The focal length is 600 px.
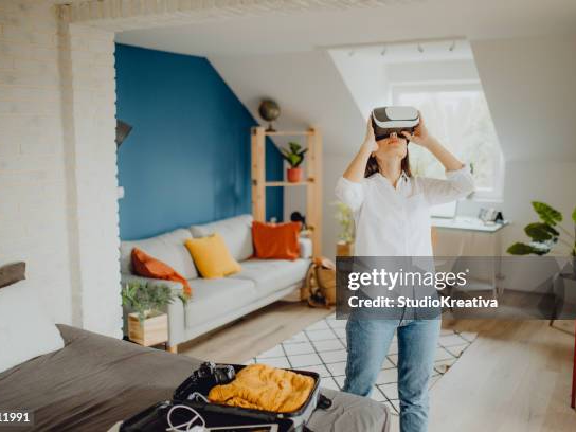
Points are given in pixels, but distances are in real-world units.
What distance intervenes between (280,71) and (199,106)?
824mm

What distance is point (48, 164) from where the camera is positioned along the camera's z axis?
3.13m

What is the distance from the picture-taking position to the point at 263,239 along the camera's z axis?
5.52m

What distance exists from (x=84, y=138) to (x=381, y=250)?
185cm

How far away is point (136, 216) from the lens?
498 centimetres

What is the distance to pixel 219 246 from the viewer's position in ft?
16.3

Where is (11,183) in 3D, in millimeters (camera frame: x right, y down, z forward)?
(-1367, -159, 2947)

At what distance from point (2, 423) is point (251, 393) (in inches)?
34.9

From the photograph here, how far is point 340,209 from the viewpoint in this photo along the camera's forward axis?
590cm

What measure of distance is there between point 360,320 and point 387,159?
63 centimetres

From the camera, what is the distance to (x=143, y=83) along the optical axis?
4.97 metres

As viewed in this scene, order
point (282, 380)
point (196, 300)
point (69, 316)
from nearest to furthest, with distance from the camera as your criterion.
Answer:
1. point (282, 380)
2. point (69, 316)
3. point (196, 300)

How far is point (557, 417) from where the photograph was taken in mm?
3260

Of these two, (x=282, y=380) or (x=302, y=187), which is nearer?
(x=282, y=380)

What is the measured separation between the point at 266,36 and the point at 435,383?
8.88 ft

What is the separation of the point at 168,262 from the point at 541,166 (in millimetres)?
3411

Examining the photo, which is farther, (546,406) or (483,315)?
(483,315)

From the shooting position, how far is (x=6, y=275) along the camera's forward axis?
2.81 m

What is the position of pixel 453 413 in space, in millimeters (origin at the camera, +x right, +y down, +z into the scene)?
(905, 1078, 3302)

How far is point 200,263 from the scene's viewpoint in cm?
477

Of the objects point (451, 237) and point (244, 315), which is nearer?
point (244, 315)

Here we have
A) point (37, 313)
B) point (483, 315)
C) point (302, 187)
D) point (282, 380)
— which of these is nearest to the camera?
point (282, 380)

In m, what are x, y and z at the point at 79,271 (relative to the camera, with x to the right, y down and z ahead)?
(-1.14, 0.30, 3.27)
